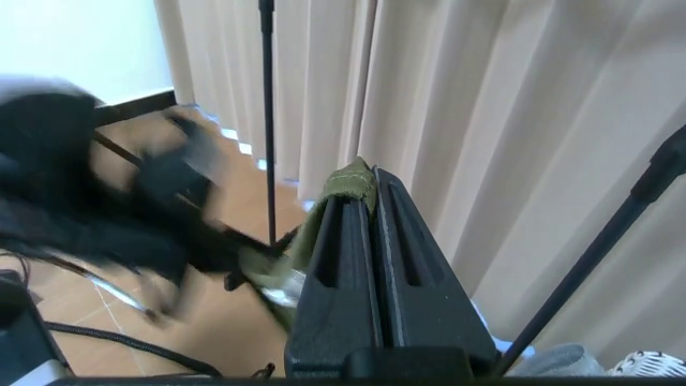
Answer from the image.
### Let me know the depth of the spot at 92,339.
About 927mm

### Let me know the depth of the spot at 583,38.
About 567mm

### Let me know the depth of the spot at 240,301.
About 1032mm

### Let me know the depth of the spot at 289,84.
About 1087mm

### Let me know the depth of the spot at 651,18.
About 503mm

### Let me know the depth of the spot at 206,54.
About 1272mm

